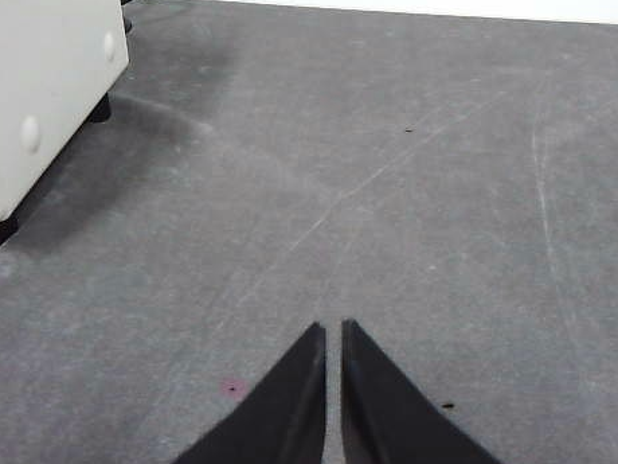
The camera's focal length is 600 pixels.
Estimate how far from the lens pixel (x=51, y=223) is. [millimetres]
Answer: 337 millimetres
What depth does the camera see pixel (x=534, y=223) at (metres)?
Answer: 0.356 metres
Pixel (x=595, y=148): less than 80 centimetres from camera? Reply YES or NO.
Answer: YES
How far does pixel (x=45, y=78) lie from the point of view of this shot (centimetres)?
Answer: 31.4 centimetres
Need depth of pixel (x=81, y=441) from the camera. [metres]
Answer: 0.235 metres
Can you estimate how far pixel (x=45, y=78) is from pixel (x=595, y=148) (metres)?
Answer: 0.365 metres
